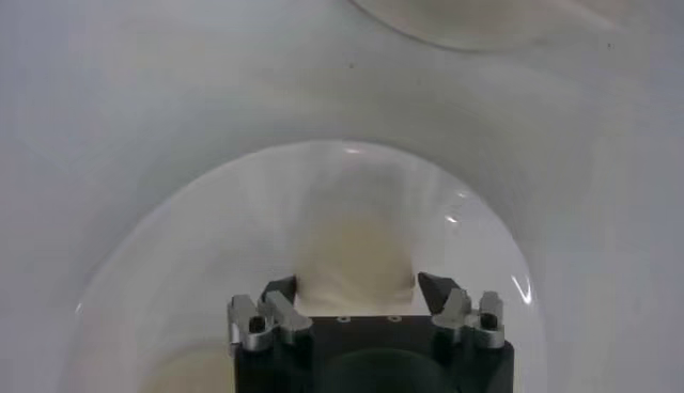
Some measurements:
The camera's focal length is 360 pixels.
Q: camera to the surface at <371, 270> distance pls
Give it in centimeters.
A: Maybe 23.8 centimeters.
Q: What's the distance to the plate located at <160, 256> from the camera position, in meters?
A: I'd say 0.205 meters.
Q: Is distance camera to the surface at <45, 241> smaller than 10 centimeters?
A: no
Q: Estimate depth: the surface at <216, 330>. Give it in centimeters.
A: Estimated at 22.3 centimeters.
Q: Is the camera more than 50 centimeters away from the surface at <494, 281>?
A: no
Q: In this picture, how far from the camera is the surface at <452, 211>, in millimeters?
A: I'd estimate 239 millimeters.
